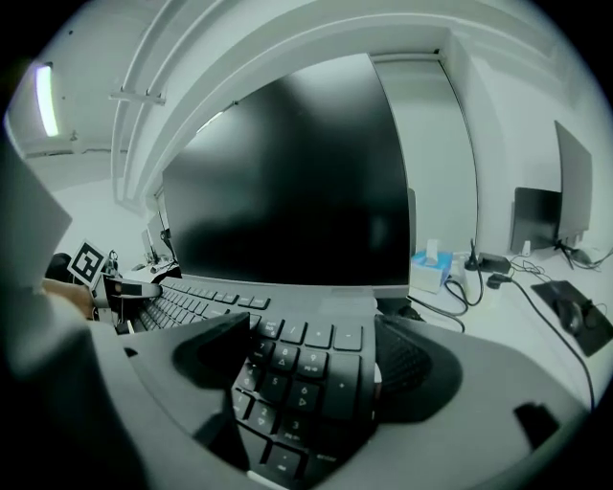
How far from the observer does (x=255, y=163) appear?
0.588 feet

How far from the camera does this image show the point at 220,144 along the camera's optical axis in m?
0.191

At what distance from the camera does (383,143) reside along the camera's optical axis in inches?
4.92

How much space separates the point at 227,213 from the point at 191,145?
191 mm

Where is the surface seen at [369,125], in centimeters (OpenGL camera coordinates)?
(6.6, 12.8, -12.4)

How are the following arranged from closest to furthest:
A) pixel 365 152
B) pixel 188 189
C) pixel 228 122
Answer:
pixel 365 152, pixel 228 122, pixel 188 189

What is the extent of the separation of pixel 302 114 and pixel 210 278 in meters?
0.343

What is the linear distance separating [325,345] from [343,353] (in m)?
0.011

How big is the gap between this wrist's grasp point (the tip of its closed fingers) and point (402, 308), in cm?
24.9

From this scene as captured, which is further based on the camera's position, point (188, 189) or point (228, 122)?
point (188, 189)

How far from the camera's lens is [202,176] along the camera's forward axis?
22.0 cm

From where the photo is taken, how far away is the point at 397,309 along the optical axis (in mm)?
242

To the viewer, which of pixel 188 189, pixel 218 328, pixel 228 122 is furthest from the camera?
pixel 188 189

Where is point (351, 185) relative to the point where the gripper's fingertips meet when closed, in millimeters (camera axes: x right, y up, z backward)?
(54, 117, -42)

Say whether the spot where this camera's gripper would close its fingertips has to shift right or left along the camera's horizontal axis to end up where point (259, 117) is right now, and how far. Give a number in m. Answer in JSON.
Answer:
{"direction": "left", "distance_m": 0.063}

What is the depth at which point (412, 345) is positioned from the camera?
1.86 inches

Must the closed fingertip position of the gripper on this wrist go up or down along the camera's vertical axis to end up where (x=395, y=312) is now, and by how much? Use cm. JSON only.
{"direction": "down", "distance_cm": 7.9}

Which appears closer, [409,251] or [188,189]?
[409,251]

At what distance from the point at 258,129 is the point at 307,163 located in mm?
96

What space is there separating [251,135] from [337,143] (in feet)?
0.412

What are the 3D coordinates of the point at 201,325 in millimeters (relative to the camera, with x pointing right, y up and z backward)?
(-52, -40, -56)

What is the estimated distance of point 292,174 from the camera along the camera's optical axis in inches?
6.56

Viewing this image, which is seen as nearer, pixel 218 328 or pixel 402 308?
pixel 218 328

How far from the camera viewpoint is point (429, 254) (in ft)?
0.953

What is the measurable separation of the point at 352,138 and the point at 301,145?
6.1 cm

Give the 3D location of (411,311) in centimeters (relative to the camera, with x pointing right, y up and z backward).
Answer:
(20.0, -13.1, -23.2)

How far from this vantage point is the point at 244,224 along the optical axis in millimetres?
210
